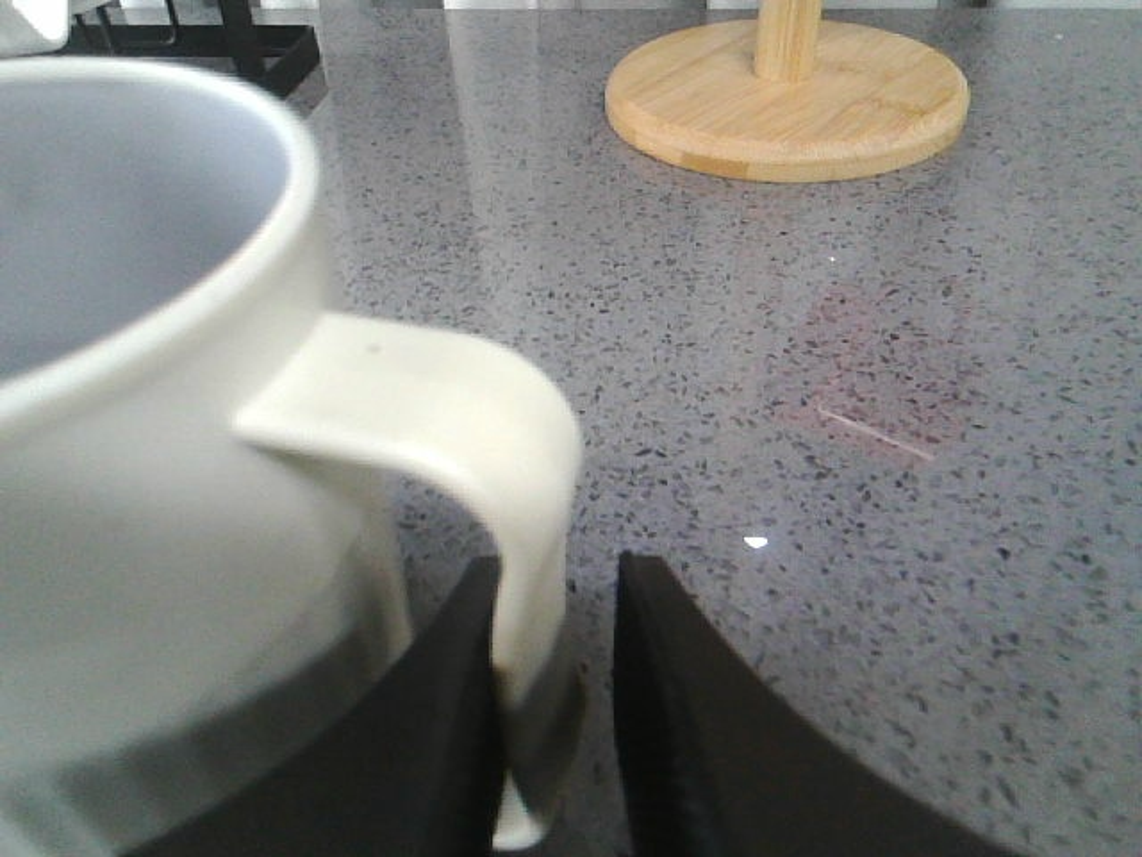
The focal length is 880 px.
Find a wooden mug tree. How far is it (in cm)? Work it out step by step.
Position in the image: (794, 97)
Edges: (607, 91), (968, 91)
Size in pixels = 968 - 607 = 361 px
True size ≈ 12.9 cm
Distance from the camera = focal length × true size / size in pixels = 880 × 12.9 / 361 = 31.4 cm
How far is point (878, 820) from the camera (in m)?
0.060
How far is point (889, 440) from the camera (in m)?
0.196
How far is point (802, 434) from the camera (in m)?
0.197
